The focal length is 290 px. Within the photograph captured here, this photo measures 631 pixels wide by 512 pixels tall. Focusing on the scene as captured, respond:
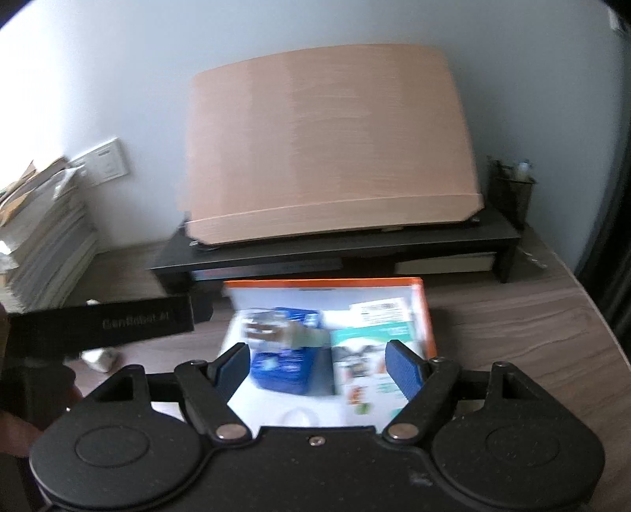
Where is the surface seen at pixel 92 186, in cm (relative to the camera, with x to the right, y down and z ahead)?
(-50.8, -20.2, 49.1)

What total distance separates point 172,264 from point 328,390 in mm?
254

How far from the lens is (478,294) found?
347mm

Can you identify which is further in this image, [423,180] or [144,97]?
[144,97]

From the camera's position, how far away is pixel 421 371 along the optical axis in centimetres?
9.3

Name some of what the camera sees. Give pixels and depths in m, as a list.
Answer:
- black riser shelf (354,251): 0.330 m
- worktop (512,314): 0.312 m
- orange-rimmed box (424,311): 0.277 m
- blue packet (282,371): 0.261 m

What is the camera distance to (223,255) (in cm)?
35.0

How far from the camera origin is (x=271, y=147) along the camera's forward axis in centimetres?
35.3

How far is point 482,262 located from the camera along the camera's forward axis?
0.37m

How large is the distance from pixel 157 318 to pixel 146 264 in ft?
1.55

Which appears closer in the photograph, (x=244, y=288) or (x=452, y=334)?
(x=452, y=334)

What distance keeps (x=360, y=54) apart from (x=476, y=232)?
0.29 metres

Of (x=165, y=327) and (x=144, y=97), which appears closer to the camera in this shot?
(x=165, y=327)

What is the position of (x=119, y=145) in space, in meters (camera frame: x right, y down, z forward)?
(-0.399, -0.260, 0.445)

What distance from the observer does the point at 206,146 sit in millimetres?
360

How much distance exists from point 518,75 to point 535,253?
0.33m

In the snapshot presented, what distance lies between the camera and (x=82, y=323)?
3.33 inches

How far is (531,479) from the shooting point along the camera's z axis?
3.4 cm
